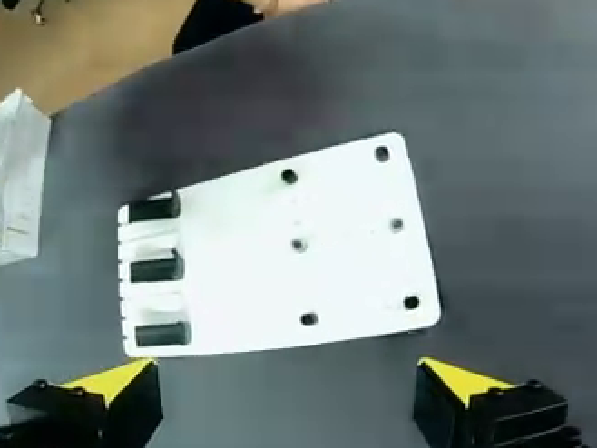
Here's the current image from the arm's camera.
Ignore everything else; how wide is the board?
Options: 9.3 in | 4.3 in | 2.9 in | 6.3 in
6.3 in
As seen in the photo, which lies farther from the camera: the box or the board?
Options: the board | the box
the box
